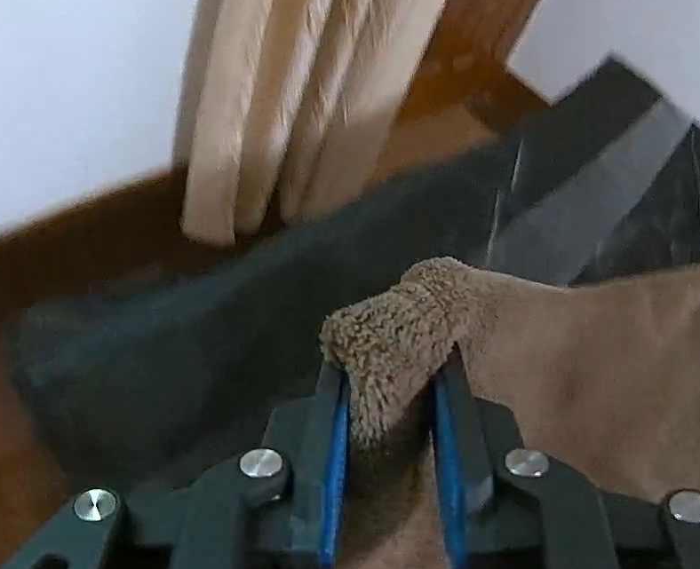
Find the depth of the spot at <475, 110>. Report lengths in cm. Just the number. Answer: 189.5
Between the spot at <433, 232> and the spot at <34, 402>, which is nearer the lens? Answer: spot at <34, 402>
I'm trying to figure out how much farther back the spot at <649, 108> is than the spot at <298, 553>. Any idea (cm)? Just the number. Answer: 43.0
